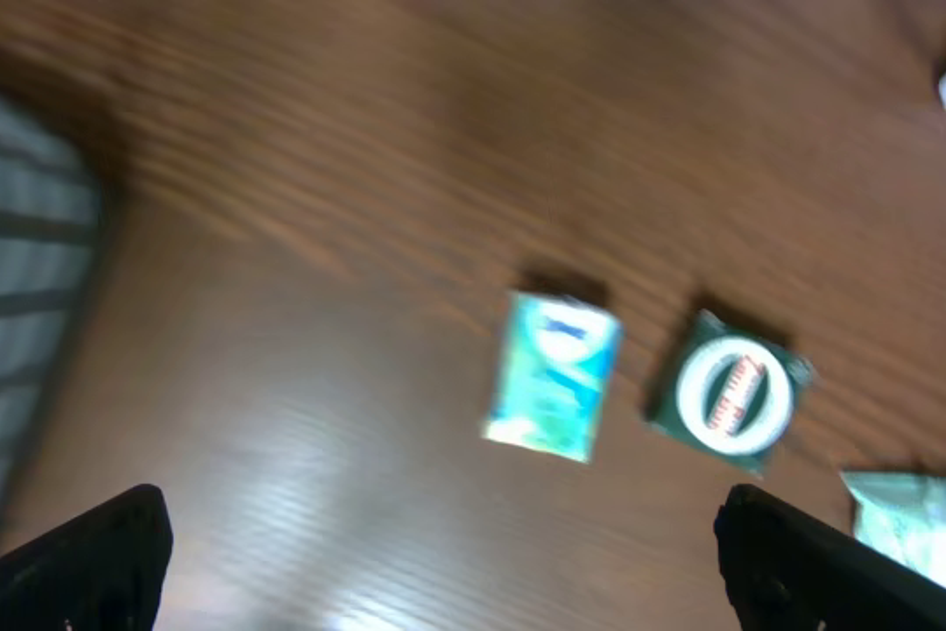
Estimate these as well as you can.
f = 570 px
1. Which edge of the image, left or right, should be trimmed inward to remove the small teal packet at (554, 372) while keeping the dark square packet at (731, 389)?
left
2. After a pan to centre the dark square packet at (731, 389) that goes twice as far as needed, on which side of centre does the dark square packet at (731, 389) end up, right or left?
left
